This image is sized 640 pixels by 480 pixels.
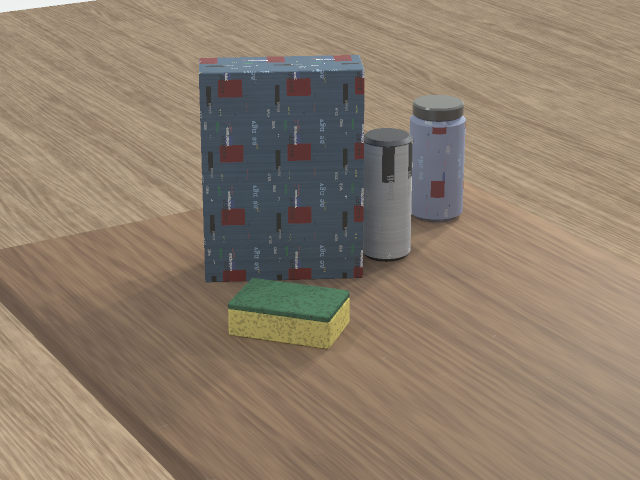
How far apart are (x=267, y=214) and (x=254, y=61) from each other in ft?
0.506

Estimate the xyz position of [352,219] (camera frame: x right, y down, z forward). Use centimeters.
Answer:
(3.3, -2.1, 159.6)

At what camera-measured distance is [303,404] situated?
53.71 inches

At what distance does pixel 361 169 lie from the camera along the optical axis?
157.7 cm

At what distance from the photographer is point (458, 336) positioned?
149.1 cm

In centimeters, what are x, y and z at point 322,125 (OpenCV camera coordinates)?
(0.2, -11.4, 155.7)

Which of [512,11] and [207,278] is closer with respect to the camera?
[207,278]

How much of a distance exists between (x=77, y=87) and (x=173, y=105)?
0.391 metres

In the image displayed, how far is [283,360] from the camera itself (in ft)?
4.738

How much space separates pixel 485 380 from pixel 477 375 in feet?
0.038

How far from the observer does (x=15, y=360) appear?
3.289 m

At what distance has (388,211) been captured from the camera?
64.44 inches

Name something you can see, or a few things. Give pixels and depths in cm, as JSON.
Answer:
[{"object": "can", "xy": [387, 194], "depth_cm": 163.0}, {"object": "box", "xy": [282, 167], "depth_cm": 157.0}]

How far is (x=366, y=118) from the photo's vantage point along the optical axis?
484.9 cm

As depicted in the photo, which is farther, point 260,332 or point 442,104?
point 442,104

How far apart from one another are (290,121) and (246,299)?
0.623 feet

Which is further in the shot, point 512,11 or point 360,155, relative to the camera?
point 512,11

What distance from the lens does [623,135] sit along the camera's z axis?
4688mm
